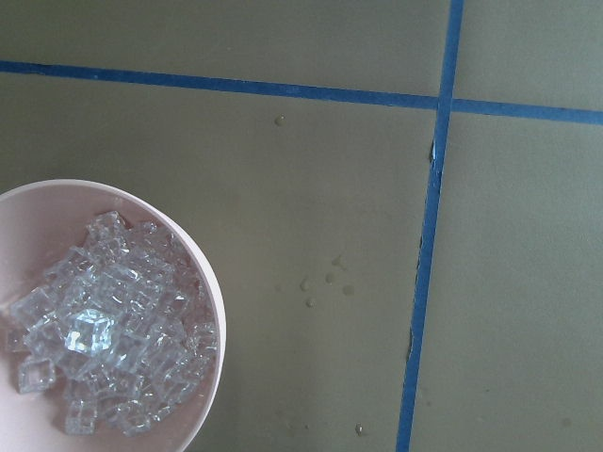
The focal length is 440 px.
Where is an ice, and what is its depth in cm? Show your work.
Pixel: (36, 372)
Edge pixels: (19, 375), (55, 375)
Span in pixels = 55 - 19 = 36 px
Physical span ≈ 2.7 cm
Distance = focal length × physical span / span in pixels = 440 × 2.7 / 36 = 33.0 cm
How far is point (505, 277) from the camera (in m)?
0.342
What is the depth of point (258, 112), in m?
0.357
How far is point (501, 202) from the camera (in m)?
0.341
